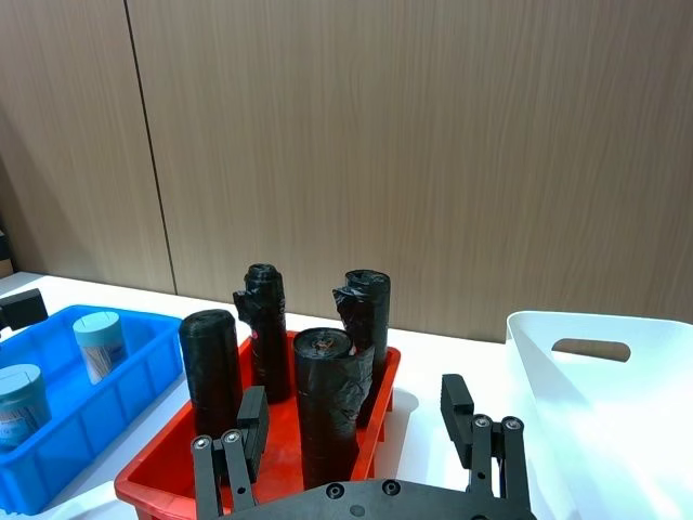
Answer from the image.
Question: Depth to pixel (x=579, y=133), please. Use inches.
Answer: 19.0 in or so.

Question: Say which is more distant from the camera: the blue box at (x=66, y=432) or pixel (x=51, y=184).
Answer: Pixel (x=51, y=184), I'd say.

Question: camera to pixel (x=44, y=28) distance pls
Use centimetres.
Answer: The camera is 65.1 cm from pixel (x=44, y=28).

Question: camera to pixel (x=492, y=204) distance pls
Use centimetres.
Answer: Its depth is about 54.0 cm.

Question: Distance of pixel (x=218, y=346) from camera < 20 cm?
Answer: No.

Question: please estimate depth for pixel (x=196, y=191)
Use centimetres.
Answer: Somewhere near 67.4 cm.

